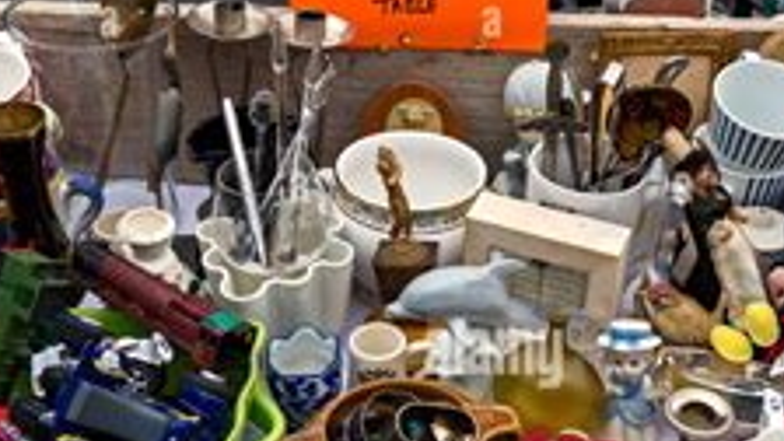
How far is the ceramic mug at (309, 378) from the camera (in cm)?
112.4
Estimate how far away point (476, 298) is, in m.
1.124
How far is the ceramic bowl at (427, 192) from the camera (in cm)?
128.1
